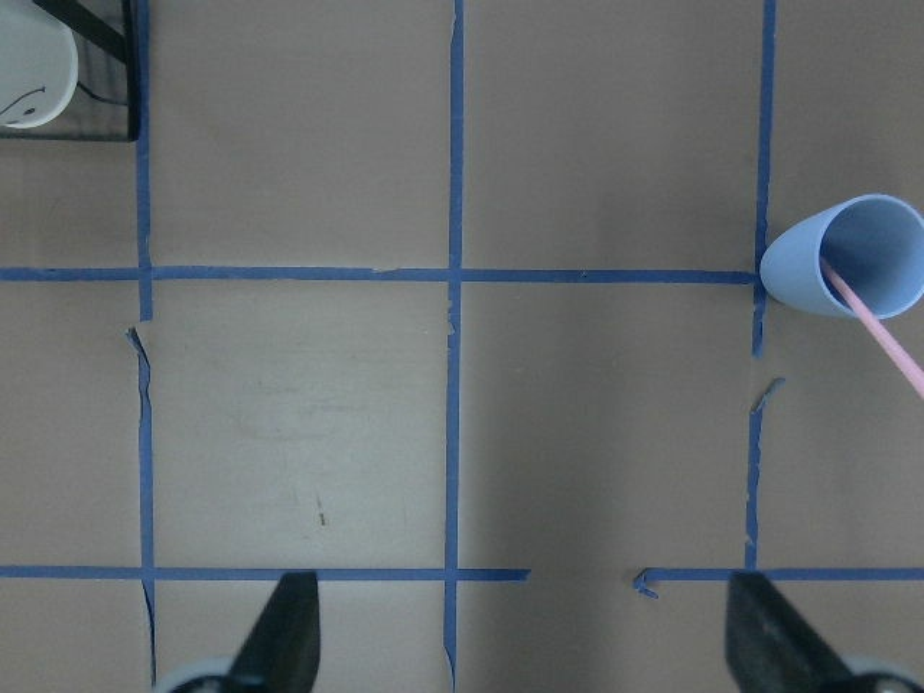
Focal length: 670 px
The approach depth from the fingertips to the cup @ [868, 237] is about 31 cm.
In the end effector frame, the vertical misalignment between the approach axis and the cup @ [868, 237] is 10 cm up.
With respect to the gripper tips, the lateral displacement of the cup @ [868, 237] is 27 cm to the right.
